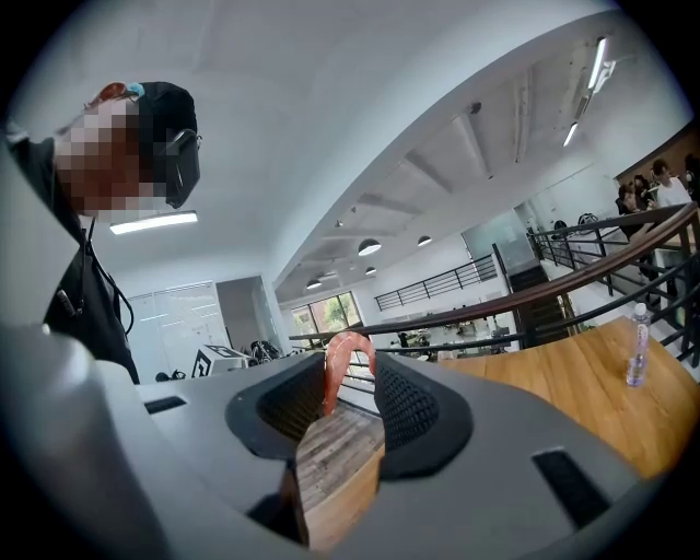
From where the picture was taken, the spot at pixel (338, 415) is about 4.2 feet away.
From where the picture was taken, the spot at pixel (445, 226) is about 14.1 feet away.
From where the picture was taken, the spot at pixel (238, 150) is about 4.2 feet away.
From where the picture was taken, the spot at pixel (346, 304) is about 19.6 feet away.
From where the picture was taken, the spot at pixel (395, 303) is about 19.4 feet away.
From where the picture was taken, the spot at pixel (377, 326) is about 3.8 feet away.
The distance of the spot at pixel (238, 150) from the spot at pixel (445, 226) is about 16.2 feet.
